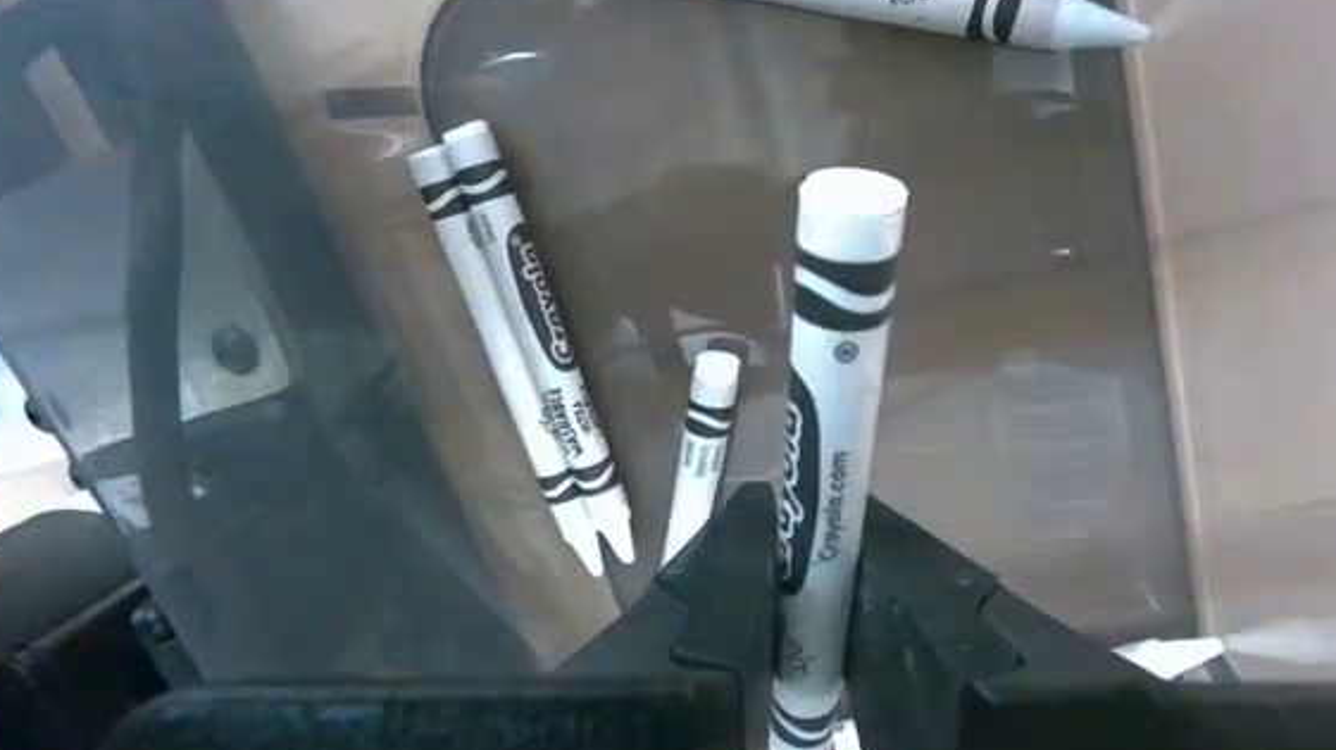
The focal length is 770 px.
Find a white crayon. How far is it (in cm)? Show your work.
Location: (427, 163)
Edges: (423, 150), (591, 573)
Apparent size = √((591 − 423)² + (573 − 150)²) = 455 px
Actual size ≈ 9.0 cm
Distance from the camera = focal length × actual size / apparent size = 770 × 9.0 / 455 = 15.2 cm
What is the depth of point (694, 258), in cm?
14.0
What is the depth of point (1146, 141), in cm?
12.5
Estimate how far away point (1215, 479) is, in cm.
14.3
